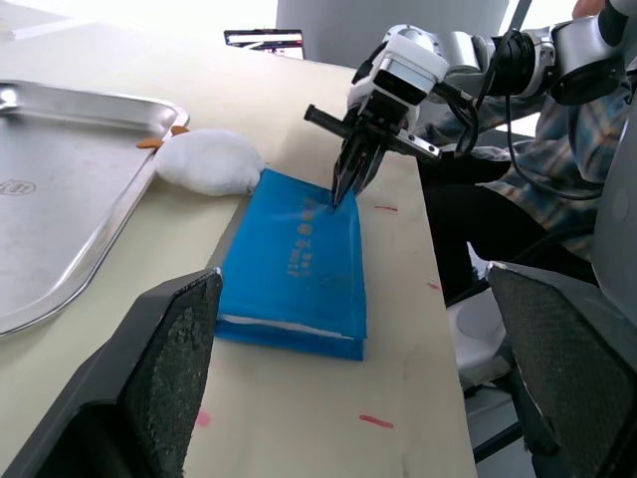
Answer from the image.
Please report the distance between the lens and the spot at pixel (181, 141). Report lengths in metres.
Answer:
Approximately 0.299 metres.
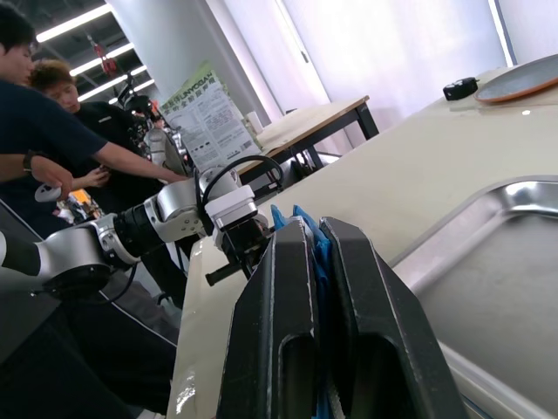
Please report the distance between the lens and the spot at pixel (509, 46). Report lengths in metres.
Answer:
Approximately 0.872 metres.
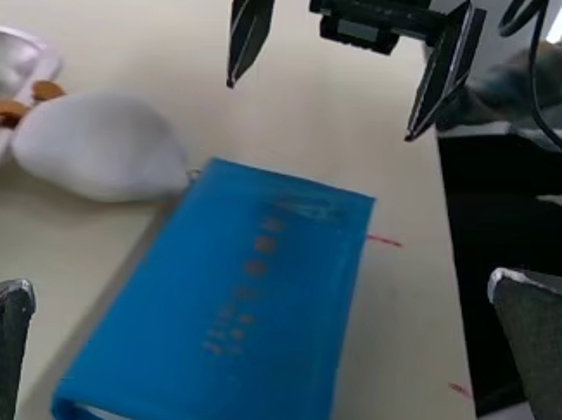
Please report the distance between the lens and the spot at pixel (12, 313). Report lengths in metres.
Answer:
Approximately 0.088 metres.
